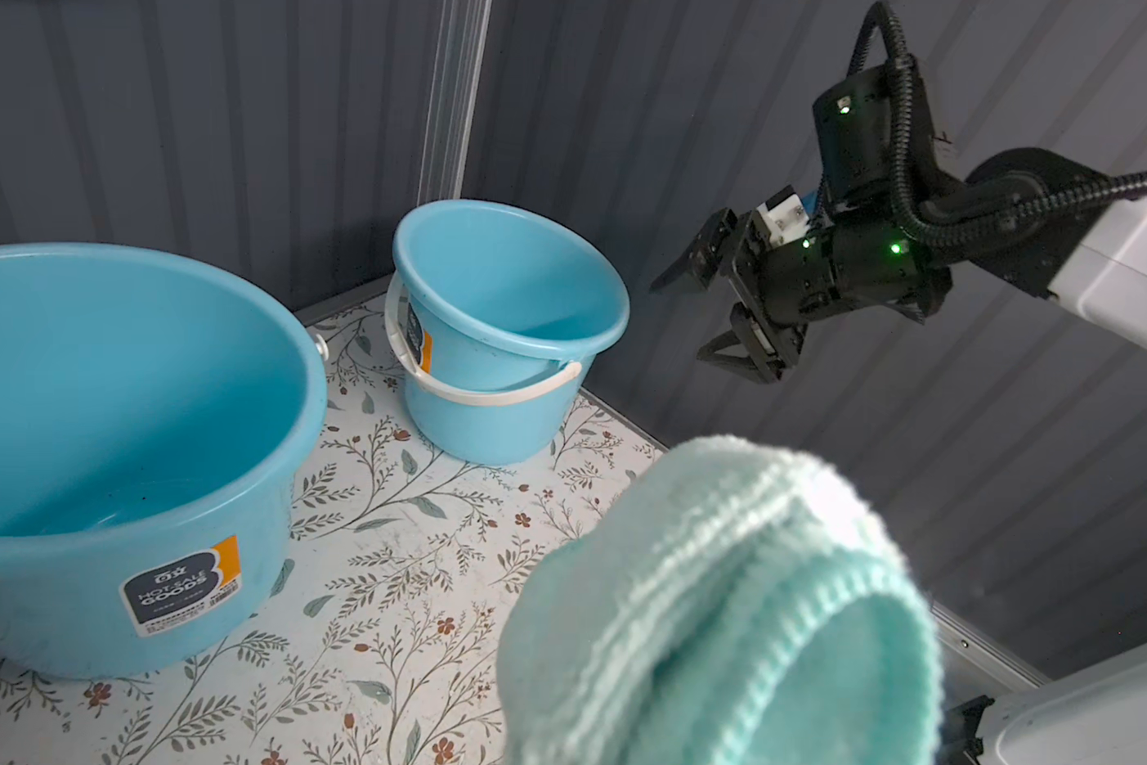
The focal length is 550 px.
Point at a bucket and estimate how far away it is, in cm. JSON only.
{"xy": [91, 393], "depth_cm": 36.2}
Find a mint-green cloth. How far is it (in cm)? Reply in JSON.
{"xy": [641, 726], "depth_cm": 7.1}
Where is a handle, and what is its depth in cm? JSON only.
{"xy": [489, 399], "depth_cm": 47.7}
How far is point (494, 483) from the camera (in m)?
0.576
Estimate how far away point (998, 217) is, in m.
0.294
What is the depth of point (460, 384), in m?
0.485
